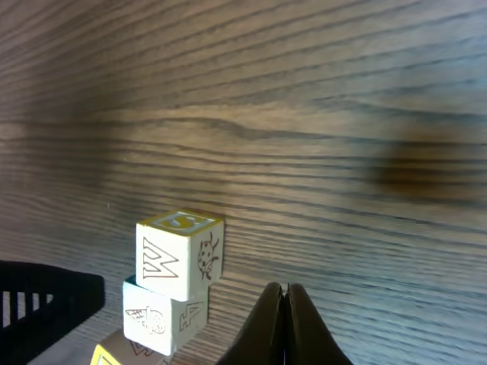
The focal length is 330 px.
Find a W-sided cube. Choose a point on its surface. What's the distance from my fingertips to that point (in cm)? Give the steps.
Where the fingertips would meet: at (282, 301), depth: about 9.5 cm
W-sided cube: at (179, 254), depth: about 13.9 cm
Ahead = object depth - fingertip depth = 13.9 - 9.5 = 4.4 cm
Right of the fingertips: about -4.4 cm
Down from the fingertips: about -0.4 cm
Total distance = sqrt(ahead^2 + right^2 + down^2) = sqrt(4.4^2 + (-4.4)^2 + (-0.4)^2) = 6.2 cm
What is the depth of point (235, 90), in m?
0.151
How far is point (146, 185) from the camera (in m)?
0.181
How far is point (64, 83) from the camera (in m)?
0.196
